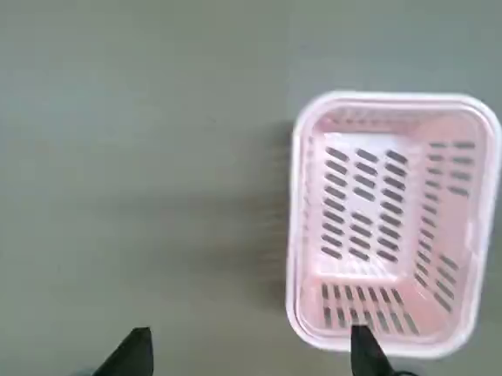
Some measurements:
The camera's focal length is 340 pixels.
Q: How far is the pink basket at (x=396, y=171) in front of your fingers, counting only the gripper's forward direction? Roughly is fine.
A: 13 in
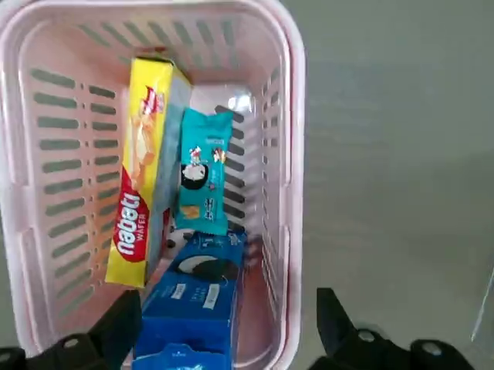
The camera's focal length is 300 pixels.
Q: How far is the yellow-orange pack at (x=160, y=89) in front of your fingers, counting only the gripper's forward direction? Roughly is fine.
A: 4 in
